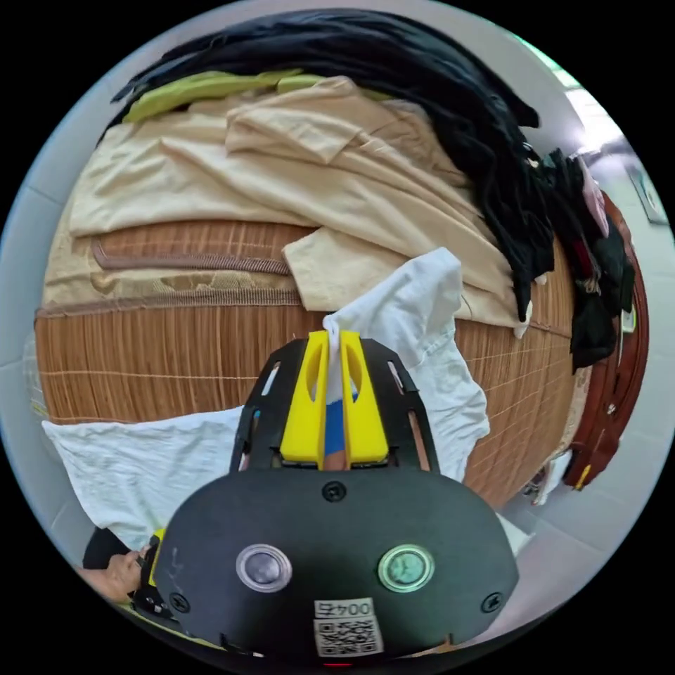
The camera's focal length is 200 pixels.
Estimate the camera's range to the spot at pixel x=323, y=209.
That's 18.1 cm.
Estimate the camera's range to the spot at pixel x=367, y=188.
That's 17.7 cm.
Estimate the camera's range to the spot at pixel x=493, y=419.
That's 35.6 cm.
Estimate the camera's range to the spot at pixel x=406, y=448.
That's 6.1 cm.
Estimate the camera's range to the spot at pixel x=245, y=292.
That's 19.2 cm.
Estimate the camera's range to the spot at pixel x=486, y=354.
That's 31.2 cm.
